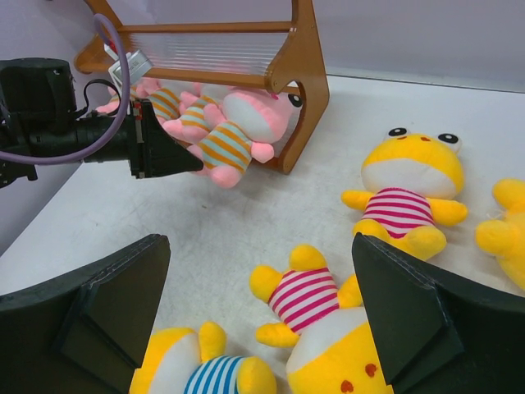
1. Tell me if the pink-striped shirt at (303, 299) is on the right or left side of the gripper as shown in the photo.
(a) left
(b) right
(b) right
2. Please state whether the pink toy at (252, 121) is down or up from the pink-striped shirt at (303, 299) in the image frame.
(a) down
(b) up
(b) up
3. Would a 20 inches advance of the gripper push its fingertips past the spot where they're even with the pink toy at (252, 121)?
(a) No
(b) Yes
(b) Yes
